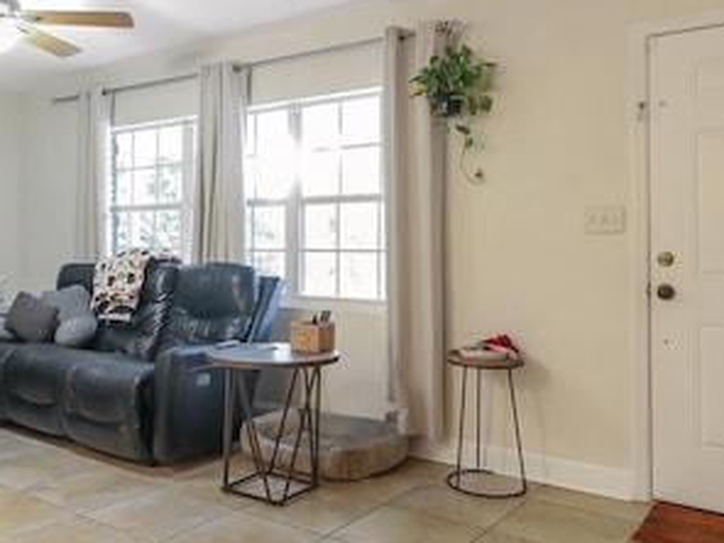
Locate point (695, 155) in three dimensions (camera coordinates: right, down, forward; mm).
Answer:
(1382, -499, 3320)

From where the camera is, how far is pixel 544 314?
3.68 metres

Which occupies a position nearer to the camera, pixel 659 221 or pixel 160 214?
pixel 659 221

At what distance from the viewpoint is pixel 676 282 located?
340 cm

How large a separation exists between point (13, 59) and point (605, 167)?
392cm

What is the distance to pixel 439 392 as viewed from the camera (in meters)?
3.93

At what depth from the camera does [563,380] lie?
12.0 feet

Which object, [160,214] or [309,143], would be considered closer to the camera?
[309,143]

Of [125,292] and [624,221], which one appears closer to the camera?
[624,221]

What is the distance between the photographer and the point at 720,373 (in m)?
3.34

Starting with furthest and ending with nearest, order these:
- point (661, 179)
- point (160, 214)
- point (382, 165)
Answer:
point (160, 214) > point (382, 165) > point (661, 179)

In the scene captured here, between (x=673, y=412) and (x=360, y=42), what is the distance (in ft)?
7.86

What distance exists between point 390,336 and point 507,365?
71 cm

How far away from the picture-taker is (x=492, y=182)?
3.79 m

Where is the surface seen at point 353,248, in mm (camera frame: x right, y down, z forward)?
(-67, -142, 4361)

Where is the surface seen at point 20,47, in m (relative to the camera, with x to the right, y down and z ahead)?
(-2.23, -1.46, 4.58)

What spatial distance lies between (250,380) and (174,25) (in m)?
2.15

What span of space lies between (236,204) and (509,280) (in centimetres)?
173

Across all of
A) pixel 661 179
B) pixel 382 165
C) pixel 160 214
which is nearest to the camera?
pixel 661 179

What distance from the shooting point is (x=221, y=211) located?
15.0 feet

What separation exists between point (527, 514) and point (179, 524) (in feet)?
4.71

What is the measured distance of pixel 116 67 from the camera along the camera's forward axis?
5.29 metres

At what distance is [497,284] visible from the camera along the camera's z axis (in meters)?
3.80
